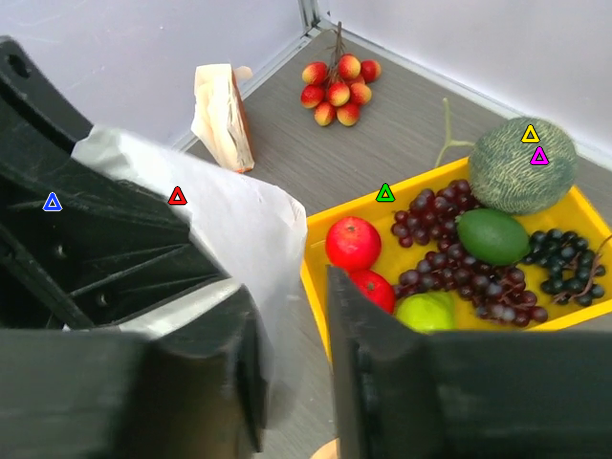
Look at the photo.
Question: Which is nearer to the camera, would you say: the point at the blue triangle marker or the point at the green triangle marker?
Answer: the point at the blue triangle marker

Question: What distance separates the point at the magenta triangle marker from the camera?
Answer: 41.0 cm

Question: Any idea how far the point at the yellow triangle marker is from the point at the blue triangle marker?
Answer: 46.2 cm

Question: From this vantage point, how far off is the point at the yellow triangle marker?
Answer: 42.1 cm

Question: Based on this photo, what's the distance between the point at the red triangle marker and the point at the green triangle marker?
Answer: 41.6 cm

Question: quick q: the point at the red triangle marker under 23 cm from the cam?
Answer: yes

